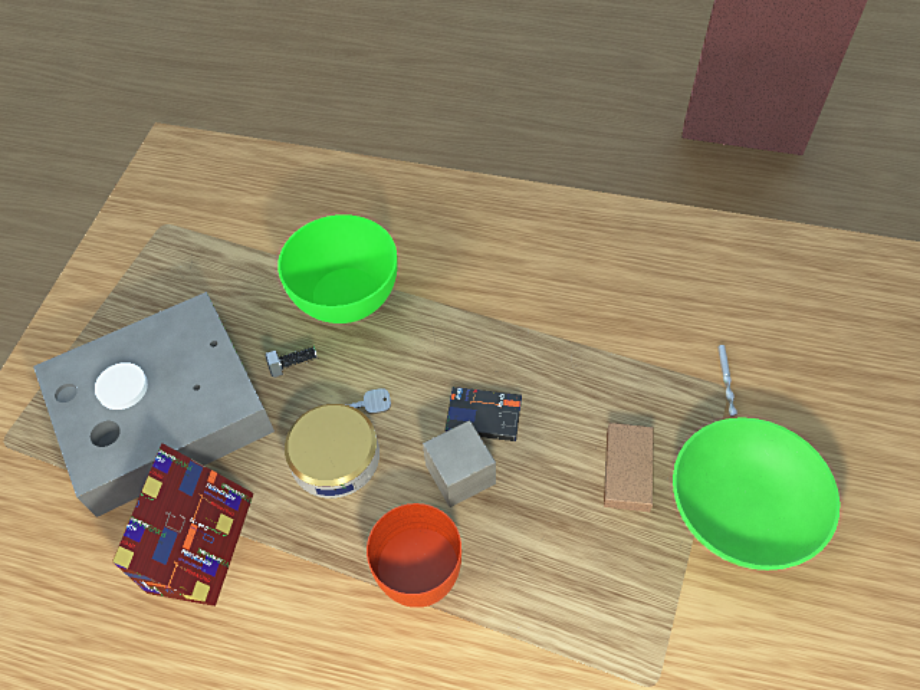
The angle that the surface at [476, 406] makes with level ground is 0 degrees.
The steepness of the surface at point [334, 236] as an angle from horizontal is 73 degrees.
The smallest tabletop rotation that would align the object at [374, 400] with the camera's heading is 82 degrees.
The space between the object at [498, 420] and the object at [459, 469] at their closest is 0.7 centimeters.
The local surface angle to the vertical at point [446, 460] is 90 degrees.
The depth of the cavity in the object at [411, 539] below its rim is 4.6 centimeters.
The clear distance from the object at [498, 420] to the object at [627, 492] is 8.5 centimeters.
